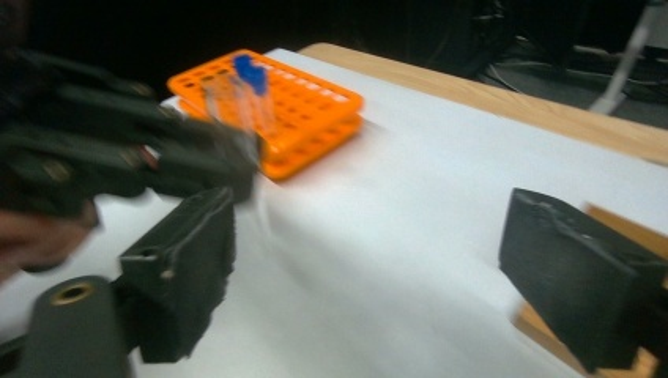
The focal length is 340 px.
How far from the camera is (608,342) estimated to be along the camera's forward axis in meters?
0.06

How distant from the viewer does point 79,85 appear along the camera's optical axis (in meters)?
0.16

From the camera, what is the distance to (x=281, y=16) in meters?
1.40

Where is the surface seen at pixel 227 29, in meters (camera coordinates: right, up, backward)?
(-0.371, 0.561, -1.198)

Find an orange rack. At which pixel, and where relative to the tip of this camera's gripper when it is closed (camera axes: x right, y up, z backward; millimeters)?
(306, 111), offset (-36, 85, -233)

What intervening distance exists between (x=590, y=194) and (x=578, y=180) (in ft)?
0.06

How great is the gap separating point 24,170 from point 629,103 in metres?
1.89

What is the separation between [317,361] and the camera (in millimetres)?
212

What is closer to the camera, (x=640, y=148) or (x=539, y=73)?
(x=640, y=148)

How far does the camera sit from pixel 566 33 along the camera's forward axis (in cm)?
138.6

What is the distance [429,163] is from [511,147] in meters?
0.09

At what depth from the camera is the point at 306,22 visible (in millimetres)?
1539

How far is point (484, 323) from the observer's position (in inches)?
8.54

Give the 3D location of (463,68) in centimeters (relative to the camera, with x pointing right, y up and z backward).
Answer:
(60.3, 55.4, -157.3)

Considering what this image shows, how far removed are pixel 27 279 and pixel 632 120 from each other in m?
1.80

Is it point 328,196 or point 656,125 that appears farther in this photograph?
point 656,125

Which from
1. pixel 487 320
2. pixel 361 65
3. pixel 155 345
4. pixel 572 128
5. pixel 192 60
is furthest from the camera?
pixel 192 60

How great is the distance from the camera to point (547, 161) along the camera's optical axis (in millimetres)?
320
